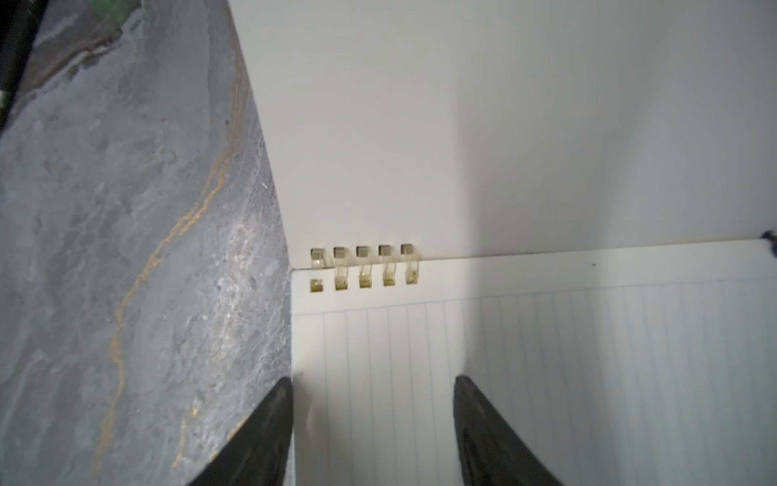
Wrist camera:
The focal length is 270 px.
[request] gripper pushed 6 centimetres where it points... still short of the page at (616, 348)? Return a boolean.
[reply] False
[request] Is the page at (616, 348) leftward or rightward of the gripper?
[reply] Right
